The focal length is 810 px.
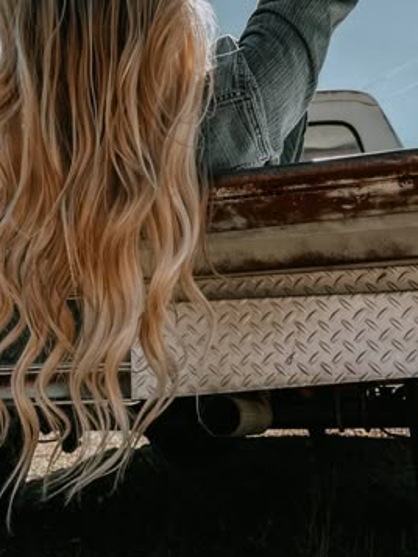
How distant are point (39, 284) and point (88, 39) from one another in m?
0.49

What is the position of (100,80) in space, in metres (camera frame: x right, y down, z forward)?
(-0.21, -0.39, 1.55)

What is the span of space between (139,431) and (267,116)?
734mm

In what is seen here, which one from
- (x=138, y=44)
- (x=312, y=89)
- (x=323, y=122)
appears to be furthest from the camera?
(x=323, y=122)

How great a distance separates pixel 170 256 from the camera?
5.17ft

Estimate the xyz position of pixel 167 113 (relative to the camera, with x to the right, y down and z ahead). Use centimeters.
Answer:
(-8, -33, 157)

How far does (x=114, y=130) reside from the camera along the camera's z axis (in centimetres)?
154

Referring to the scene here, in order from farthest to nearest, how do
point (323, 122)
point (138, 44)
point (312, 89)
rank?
point (323, 122)
point (312, 89)
point (138, 44)

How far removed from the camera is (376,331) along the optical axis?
181 cm

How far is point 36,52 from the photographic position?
1.55 meters

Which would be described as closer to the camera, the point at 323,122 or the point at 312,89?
the point at 312,89

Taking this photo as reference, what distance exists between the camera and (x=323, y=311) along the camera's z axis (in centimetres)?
182

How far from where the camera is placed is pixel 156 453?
4373 mm

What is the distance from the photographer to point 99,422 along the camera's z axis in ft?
5.66

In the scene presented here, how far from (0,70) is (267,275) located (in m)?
0.72

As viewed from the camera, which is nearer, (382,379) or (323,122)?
(382,379)

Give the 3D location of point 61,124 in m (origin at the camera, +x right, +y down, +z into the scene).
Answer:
(-0.29, -0.31, 1.58)

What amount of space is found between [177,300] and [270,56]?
0.56 meters

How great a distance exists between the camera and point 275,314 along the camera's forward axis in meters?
1.82

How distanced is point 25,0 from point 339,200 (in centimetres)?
74

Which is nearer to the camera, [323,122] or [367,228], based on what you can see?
[367,228]

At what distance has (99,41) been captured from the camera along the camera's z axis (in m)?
1.54

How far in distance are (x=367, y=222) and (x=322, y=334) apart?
0.30 metres
